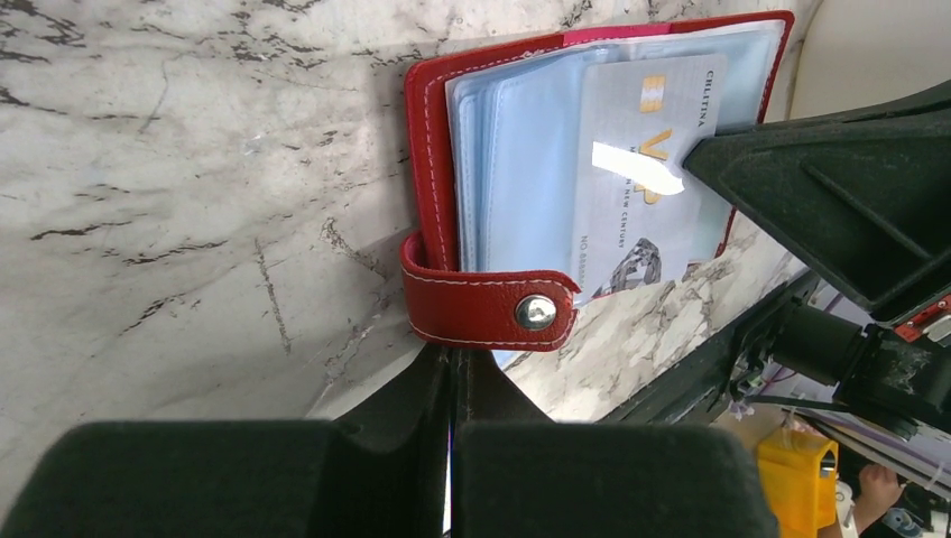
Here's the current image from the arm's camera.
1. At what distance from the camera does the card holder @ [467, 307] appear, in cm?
11.6 cm
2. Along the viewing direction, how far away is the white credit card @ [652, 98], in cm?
15.5 cm
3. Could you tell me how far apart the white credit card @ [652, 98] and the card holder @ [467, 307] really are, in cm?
9.6 cm
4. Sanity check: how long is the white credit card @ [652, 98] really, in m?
0.085 m
